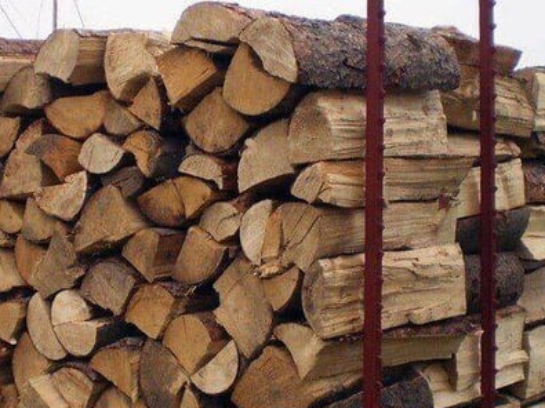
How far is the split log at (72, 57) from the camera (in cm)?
435.2
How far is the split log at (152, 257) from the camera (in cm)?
419.9
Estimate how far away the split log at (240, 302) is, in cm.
394.1
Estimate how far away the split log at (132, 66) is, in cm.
420.3
